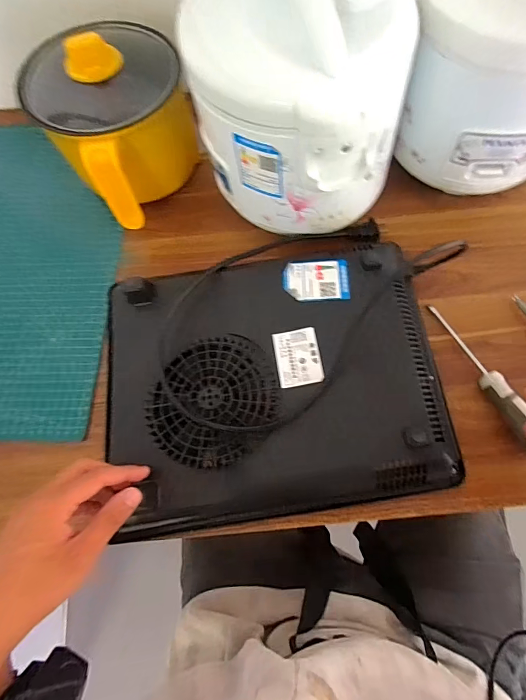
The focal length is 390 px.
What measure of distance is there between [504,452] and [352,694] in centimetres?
24.1

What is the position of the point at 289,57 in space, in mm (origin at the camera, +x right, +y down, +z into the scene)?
(20, -218, 279)

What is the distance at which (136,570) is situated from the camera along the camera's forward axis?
1081mm

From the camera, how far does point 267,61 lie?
0.927 feet

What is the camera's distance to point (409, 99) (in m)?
0.39

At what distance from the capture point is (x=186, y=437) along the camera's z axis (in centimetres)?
36.7

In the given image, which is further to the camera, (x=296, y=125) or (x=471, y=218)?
(x=471, y=218)

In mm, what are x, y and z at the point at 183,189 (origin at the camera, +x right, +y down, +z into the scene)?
(-106, -217, 527)

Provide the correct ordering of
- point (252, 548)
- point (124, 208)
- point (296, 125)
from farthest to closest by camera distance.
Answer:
point (252, 548) > point (124, 208) > point (296, 125)

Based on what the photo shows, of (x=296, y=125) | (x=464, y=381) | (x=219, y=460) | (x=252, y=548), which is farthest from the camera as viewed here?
(x=252, y=548)

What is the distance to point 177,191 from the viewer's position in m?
0.52

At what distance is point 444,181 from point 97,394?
1.543 feet

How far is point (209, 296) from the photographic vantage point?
0.43 meters

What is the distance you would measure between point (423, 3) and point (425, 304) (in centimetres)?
28.4

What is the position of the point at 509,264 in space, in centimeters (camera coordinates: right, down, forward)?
(30.3, -10.5, 44.7)

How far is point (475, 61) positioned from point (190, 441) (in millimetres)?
437

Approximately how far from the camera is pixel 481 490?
0.36m

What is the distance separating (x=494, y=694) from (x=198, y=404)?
0.45 meters

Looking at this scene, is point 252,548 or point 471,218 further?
point 252,548

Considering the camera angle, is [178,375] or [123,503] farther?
[178,375]

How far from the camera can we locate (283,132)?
0.31m

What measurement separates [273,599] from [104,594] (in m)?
0.79

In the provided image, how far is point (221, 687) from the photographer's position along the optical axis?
1.103 ft
